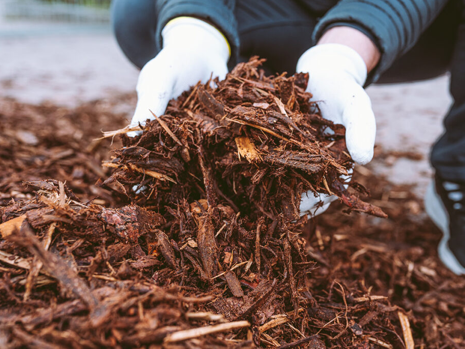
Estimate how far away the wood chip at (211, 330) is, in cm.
55.7
